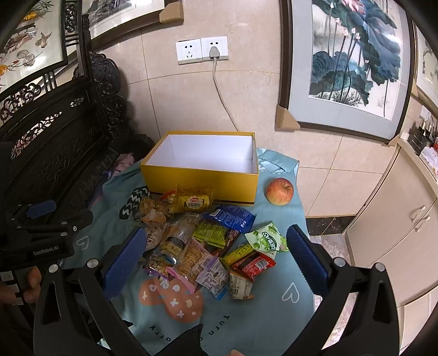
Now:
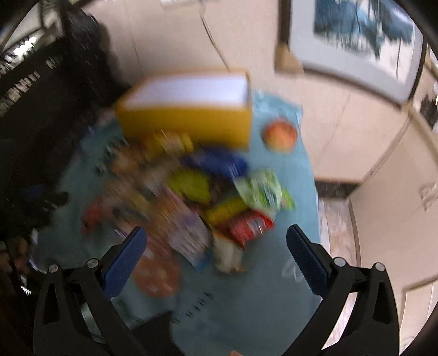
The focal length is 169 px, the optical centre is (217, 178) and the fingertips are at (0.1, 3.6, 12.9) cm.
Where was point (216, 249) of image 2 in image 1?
[231, 282]
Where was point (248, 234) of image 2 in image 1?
[255, 270]
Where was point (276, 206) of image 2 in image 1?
[276, 248]
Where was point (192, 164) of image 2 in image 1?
[210, 219]
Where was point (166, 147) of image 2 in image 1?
[188, 202]
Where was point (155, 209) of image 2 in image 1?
[183, 253]
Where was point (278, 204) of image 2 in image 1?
[278, 247]
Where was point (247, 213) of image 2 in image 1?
[254, 255]
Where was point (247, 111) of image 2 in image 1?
[254, 172]
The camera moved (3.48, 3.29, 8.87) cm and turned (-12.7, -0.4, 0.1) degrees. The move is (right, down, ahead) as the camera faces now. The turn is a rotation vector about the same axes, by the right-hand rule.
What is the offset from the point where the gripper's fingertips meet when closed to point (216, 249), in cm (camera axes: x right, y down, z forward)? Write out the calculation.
Match in image 1: (231, 282)
Lens distortion: too large to triangulate
Depth: about 23.9 cm
Right of the camera: about -0.1 cm
Down from the camera: about 10.6 cm
Offset = (right, down, depth) - fingertips = (-0.1, 10.6, 23.9) - (0.1, 3.6, 12.9) = (-0.2, 7.0, 11.0) cm
Is that point where the fingertips would close? no
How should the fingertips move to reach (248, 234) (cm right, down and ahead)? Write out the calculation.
Match in image 1: (255, 270)
Lens distortion: too large to triangulate
Depth: about 25.4 cm
Right of the camera: about 5.0 cm
Down from the camera: about 8.8 cm
Offset = (right, down, depth) - fingertips = (5.0, 8.8, 25.4) - (0.1, 3.6, 12.9) = (4.9, 5.2, 12.5) cm
Is that point where the fingertips would close? no
